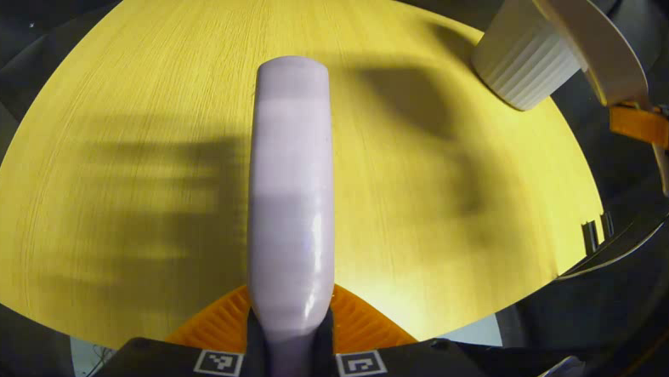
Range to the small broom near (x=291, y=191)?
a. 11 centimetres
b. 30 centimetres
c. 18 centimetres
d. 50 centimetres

a

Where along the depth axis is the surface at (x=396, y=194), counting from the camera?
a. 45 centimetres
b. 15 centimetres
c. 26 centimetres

c

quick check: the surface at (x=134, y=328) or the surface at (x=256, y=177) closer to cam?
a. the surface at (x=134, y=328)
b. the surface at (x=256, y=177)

b

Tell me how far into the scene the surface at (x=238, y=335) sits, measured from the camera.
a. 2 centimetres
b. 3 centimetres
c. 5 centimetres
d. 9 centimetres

d

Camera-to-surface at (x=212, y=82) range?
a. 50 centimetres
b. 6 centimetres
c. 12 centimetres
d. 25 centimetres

d

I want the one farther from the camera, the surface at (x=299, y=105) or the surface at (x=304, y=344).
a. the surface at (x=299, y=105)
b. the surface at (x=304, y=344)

a

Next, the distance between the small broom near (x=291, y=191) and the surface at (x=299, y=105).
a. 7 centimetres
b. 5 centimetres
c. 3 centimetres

b

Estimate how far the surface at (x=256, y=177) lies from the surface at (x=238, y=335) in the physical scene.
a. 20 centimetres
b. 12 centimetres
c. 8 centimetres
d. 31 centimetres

c

